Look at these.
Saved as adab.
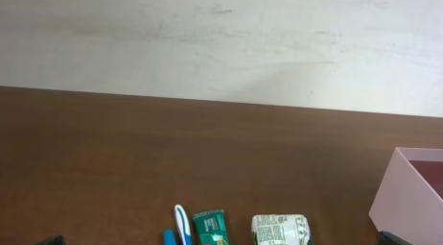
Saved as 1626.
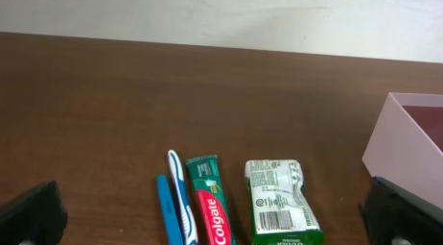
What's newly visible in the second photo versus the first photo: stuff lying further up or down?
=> Down
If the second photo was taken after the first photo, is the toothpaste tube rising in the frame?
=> Yes
